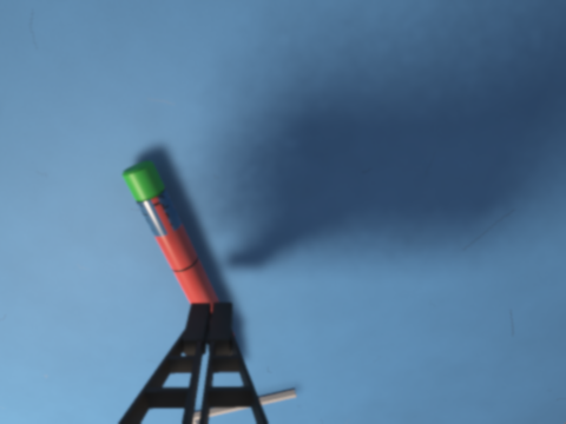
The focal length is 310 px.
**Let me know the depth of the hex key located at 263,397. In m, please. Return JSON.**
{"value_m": 0.193}

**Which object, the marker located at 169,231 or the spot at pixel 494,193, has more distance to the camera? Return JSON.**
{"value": "spot at pixel 494,193"}

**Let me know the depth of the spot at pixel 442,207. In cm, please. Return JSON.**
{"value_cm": 14.7}

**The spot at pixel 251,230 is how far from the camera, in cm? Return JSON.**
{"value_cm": 14.2}

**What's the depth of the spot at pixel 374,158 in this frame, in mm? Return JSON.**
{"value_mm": 133}

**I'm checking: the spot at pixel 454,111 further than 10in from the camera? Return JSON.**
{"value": false}

